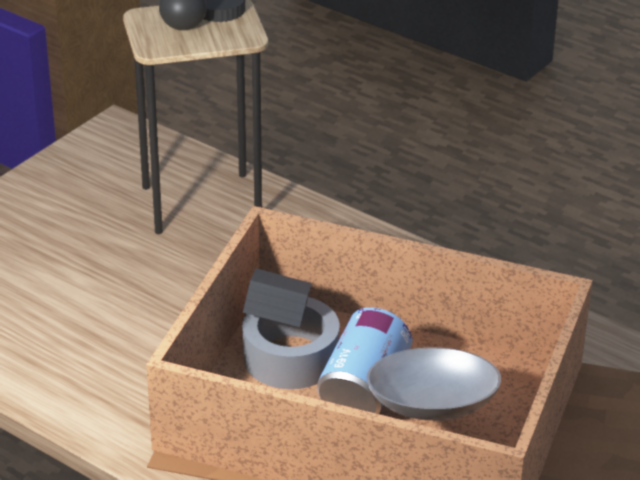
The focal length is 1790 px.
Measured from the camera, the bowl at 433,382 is 6.3 ft away.
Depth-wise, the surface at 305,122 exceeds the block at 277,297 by 5.4 ft.
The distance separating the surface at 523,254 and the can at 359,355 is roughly 4.6 ft.
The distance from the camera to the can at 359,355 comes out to 6.3 ft.
